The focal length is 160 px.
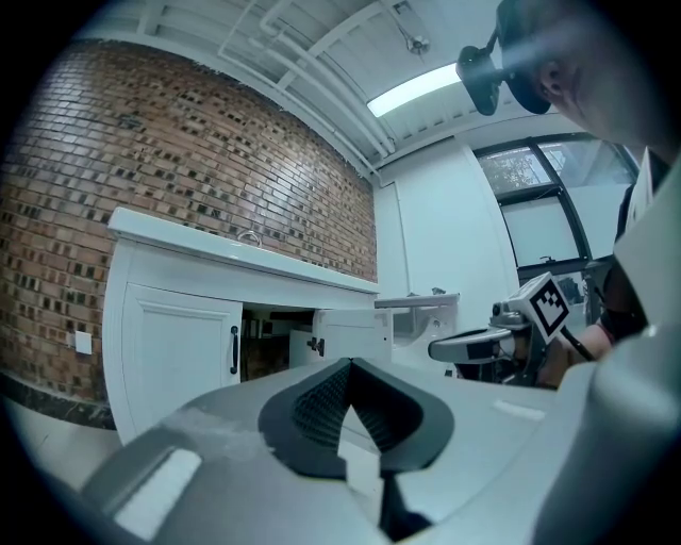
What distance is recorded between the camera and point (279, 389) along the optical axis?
63mm

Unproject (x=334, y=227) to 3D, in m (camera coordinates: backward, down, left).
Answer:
(-1.414, -0.430, 0.082)

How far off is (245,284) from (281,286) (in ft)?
0.375

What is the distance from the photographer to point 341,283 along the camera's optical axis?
637mm

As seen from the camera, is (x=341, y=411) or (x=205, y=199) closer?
(x=341, y=411)

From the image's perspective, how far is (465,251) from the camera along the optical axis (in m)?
1.231

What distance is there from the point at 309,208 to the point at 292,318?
0.868 meters

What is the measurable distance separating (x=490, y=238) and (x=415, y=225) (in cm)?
74.7

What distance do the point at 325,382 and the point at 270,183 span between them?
1248mm

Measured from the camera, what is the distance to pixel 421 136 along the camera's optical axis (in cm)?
157.6

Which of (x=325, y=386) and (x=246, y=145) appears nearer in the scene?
(x=325, y=386)

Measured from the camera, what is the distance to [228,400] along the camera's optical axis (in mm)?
48

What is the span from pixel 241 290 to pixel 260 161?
41.14 inches

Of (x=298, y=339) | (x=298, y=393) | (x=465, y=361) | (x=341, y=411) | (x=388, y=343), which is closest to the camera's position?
(x=298, y=393)

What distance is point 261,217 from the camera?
918 millimetres

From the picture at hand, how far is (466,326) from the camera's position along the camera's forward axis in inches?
43.47

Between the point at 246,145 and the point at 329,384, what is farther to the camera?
the point at 246,145

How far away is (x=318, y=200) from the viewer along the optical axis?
4.299 ft

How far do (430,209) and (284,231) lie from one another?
146.7cm

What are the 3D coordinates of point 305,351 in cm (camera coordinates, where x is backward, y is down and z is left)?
(-59.8, 30.9, 15.2)

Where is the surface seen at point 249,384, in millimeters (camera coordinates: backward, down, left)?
(-63, 54, 46)

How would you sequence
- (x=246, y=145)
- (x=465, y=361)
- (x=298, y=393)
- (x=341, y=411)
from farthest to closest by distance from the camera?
(x=246, y=145) → (x=465, y=361) → (x=341, y=411) → (x=298, y=393)

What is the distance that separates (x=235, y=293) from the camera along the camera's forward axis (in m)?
0.387
